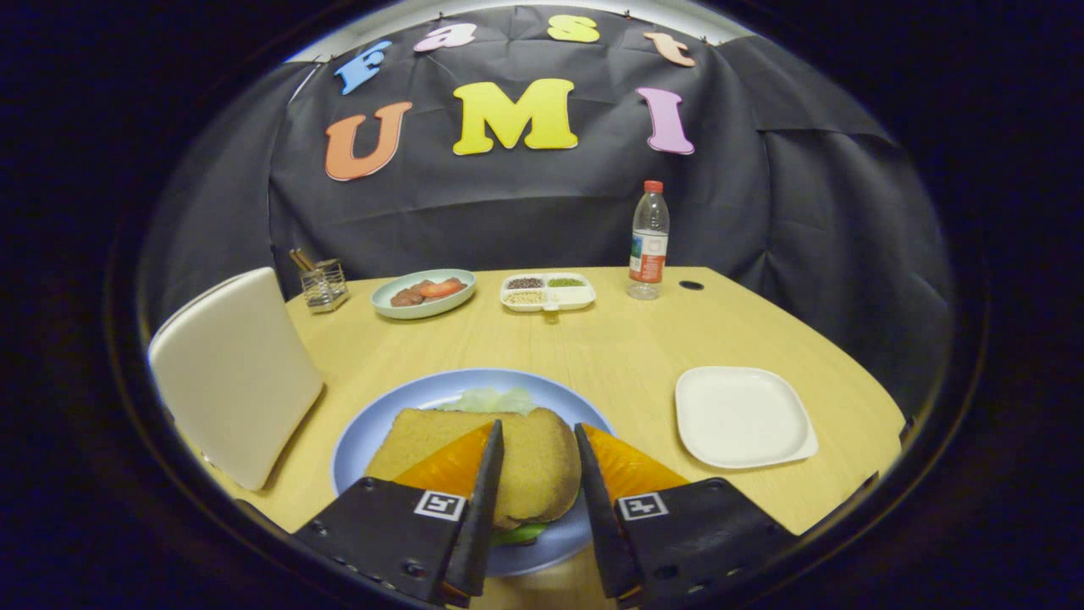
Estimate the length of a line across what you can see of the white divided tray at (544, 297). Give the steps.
Actual size: about 16.8 cm
Edge pixels: (500, 293), (593, 290)
Apparent size = sqrt((593 - 500)^2 + (293 - 290)^2) = 93 px
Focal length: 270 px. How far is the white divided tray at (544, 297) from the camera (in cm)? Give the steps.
Distance from the camera = focal length * actual size / apparent size = 270 * 16.8 / 93 = 48.8 cm
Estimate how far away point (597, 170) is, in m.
0.682
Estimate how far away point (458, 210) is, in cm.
68.5
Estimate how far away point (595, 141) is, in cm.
64.0
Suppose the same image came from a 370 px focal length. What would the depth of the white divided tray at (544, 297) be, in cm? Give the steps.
Distance from the camera = focal length * actual size / apparent size = 370 * 16.8 / 93 = 66.8 cm
